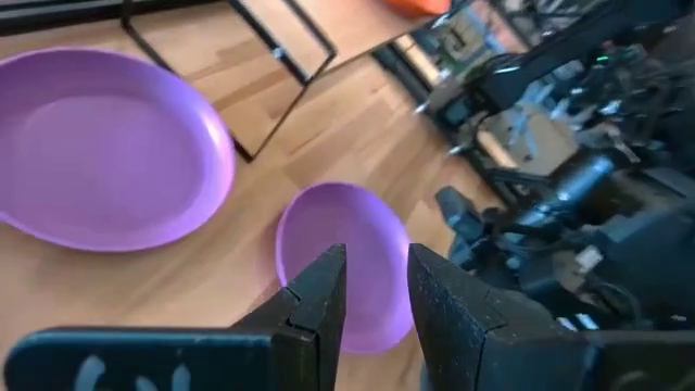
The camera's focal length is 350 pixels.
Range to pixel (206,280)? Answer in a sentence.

Pixel (206,280) sits 315 mm from the camera.

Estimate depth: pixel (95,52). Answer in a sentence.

In camera coordinates, pixel (95,52) has a depth of 316 mm.

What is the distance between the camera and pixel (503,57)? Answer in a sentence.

Looking through the camera, pixel (503,57) is about 621 mm away.

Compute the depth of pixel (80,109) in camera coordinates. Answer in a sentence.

Looking through the camera, pixel (80,109) is about 312 mm away.

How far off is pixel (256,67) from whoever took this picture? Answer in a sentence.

The camera sees pixel (256,67) at a depth of 476 mm.

